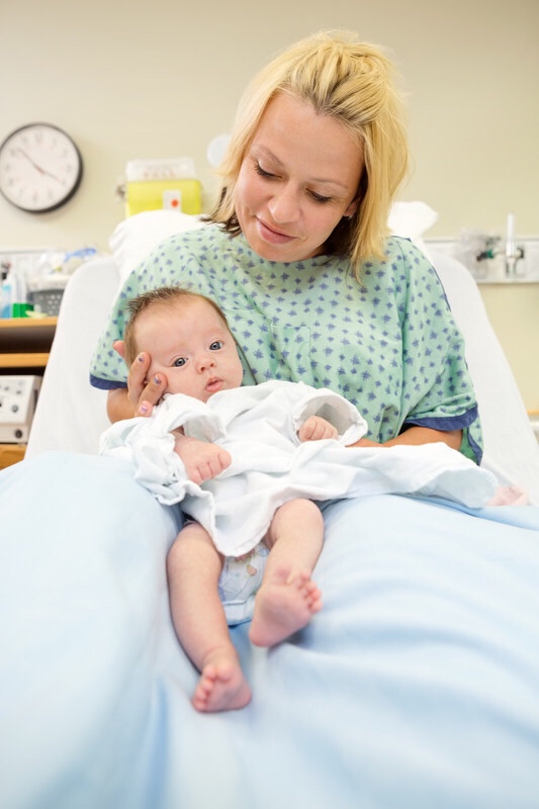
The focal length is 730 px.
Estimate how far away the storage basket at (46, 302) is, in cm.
271.5
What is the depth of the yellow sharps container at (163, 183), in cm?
286.3
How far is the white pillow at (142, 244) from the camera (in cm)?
203.1
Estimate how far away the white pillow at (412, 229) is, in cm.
224.8
